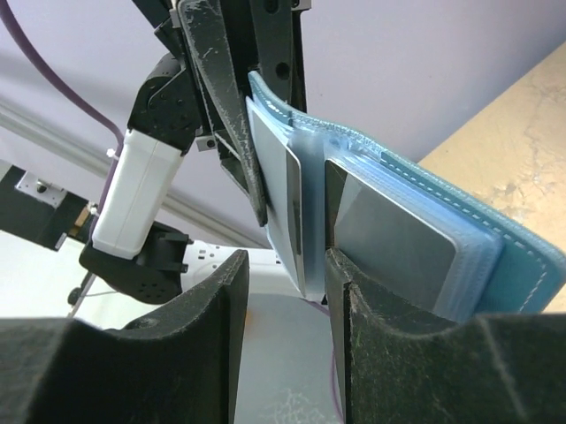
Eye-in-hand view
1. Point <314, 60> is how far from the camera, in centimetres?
Around 58.4 cm.
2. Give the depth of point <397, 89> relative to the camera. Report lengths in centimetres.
61.6 cm from the camera.
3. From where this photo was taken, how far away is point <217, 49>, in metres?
Estimated at 0.181 m.
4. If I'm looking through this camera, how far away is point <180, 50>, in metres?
Around 0.266 m.
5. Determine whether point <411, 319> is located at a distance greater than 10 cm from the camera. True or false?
false
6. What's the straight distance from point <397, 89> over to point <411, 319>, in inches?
Around 24.4 in.
